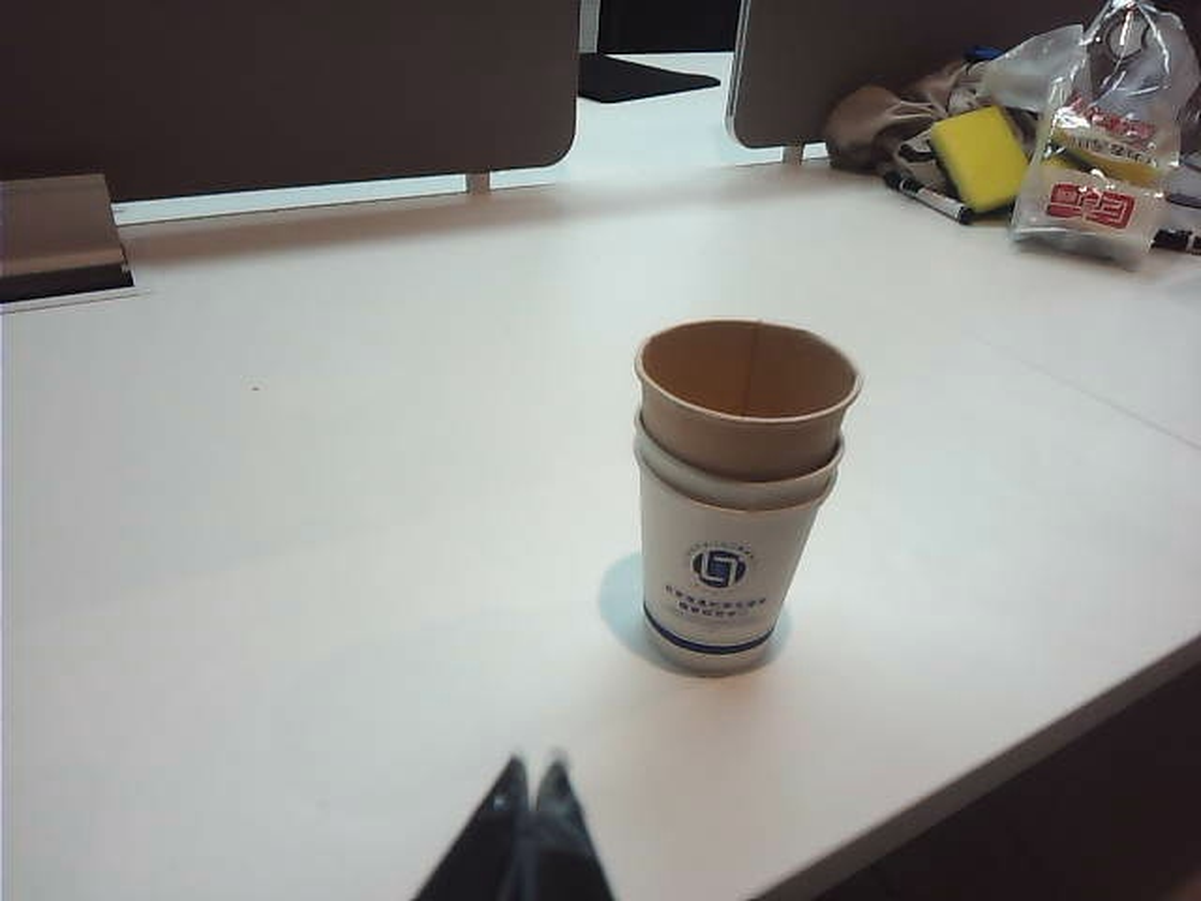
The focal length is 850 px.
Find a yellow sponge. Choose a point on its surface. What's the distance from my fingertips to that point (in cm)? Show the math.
Where the fingertips would meet: at (533, 794), depth ~ 9.5 cm
Yellow sponge: at (978, 149), depth ~ 86.1 cm
Forward = object depth - fingertip depth = 86.1 - 9.5 = 76.6 cm
Right of the fingertips ~ 37.3 cm
Down from the fingertips ~ -34.3 cm
Distance = sqrt(forward**2 + right**2 + down**2) = sqrt(76.6**2 + 37.3**2 + (-34.3)**2) = 91.8 cm
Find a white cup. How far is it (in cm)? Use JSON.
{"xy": [719, 564], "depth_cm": 29.4}
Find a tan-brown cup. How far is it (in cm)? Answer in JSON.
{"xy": [744, 398], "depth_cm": 32.6}
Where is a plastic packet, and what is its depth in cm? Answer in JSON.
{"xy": [1108, 149], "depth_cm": 76.9}
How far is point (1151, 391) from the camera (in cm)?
56.2
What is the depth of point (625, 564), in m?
0.385
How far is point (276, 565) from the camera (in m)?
0.370
